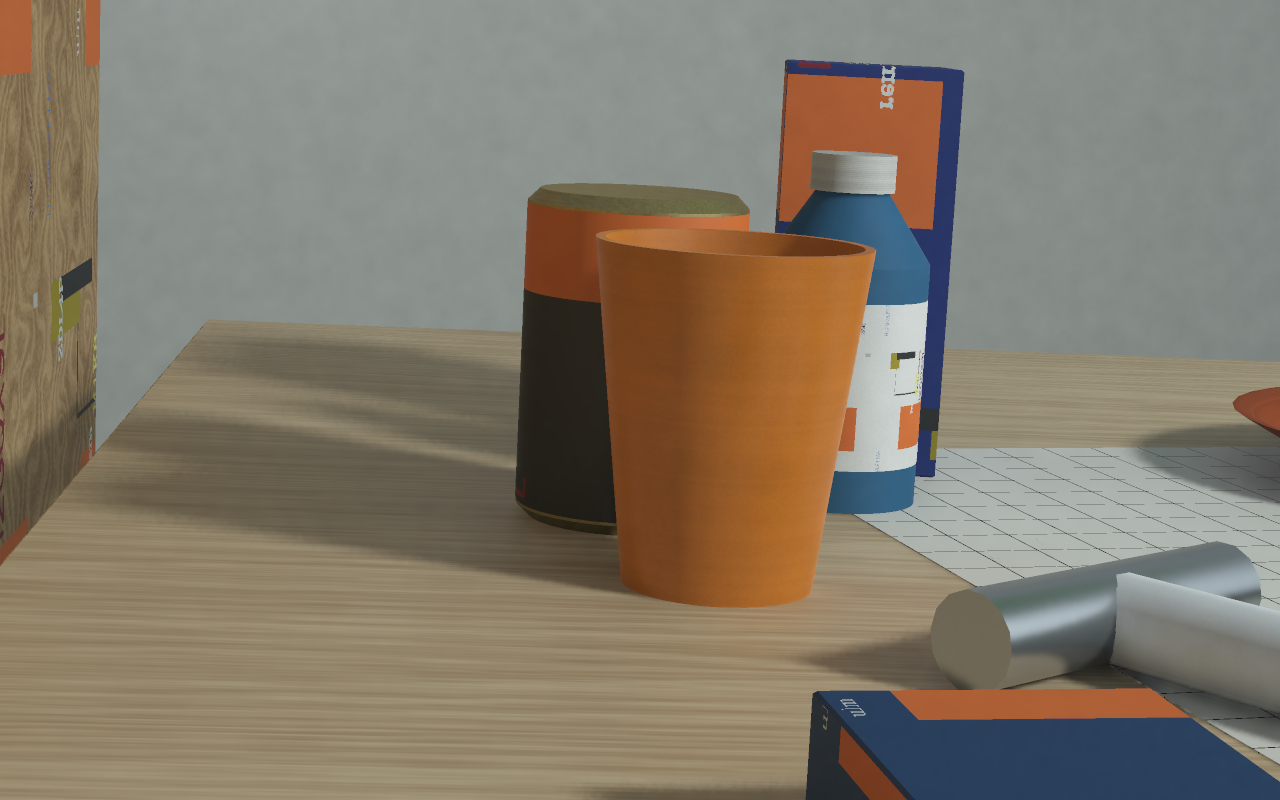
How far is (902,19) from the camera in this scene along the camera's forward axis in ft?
13.310

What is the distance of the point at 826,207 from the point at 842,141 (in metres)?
0.064

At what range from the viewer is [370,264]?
12.443ft

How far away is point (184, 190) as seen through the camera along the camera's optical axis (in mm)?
3663

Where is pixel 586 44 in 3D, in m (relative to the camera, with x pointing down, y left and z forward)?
(-0.615, 0.093, 3.858)

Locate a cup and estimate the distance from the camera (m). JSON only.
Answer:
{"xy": [726, 405], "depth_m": 0.626}

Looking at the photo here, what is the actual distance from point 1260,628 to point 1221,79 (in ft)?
12.917

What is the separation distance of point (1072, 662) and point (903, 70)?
0.313 meters

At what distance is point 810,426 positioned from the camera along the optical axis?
2.087 ft

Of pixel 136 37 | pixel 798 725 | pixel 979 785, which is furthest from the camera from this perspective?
pixel 136 37

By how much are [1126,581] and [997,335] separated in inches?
145.33

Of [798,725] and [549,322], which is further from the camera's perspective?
[549,322]

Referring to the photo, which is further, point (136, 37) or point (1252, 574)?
point (136, 37)

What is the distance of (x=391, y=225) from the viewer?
379.4 cm

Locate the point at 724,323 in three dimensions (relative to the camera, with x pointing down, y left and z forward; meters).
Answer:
(-0.021, -0.023, 0.619)

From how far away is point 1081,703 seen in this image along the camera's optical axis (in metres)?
0.460

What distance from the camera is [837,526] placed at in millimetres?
758

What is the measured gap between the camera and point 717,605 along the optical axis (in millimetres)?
642
